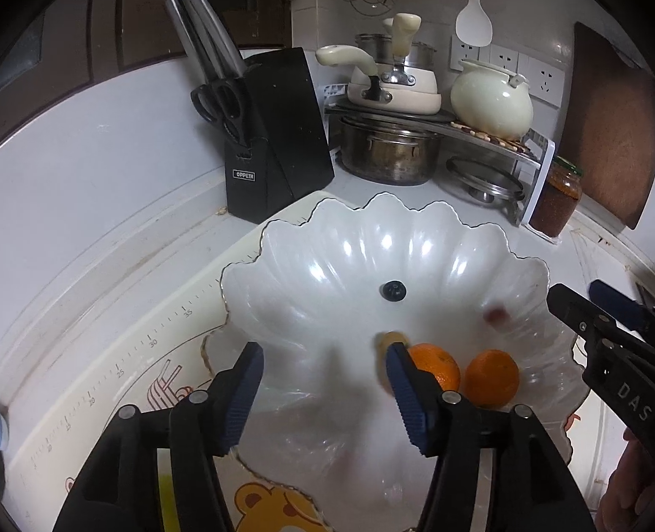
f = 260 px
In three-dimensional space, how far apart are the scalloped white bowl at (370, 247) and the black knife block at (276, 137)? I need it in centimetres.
Roughly 17.1 cm in a straight line.
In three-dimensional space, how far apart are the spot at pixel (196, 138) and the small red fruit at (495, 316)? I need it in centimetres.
Roughly 42.8 cm in a straight line.
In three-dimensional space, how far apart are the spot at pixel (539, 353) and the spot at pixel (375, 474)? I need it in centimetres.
Roughly 16.9 cm in a straight line.
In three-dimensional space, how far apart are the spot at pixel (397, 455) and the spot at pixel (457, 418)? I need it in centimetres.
Roughly 11.1 cm in a straight line.
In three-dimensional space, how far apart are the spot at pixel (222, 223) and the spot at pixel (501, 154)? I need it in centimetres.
Roughly 58.7 cm in a straight line.
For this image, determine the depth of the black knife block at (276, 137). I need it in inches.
The depth is 11.0 in.
